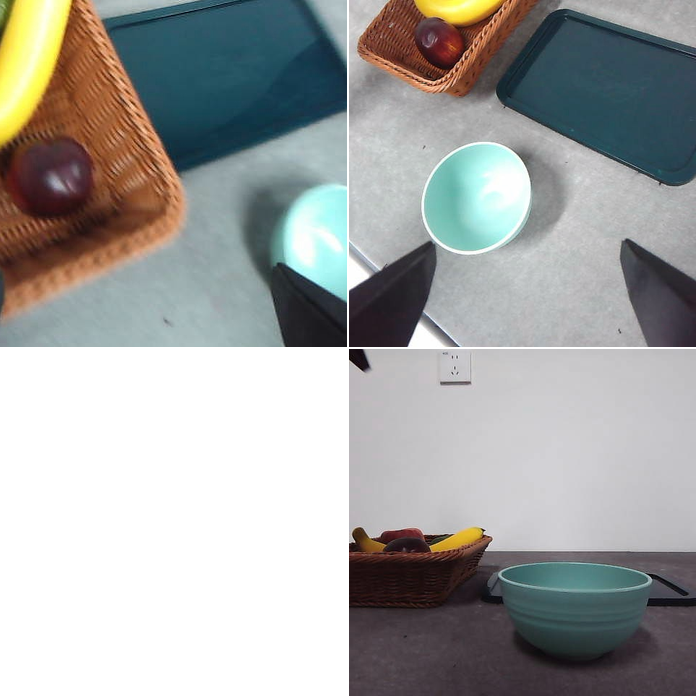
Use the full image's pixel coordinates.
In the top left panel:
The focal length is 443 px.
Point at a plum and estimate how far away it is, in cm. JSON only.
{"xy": [51, 176], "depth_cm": 28.7}
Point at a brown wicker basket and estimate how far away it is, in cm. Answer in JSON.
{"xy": [114, 113], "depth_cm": 34.7}
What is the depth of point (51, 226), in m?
0.34
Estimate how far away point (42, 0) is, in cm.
33.1
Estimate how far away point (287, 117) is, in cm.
44.9
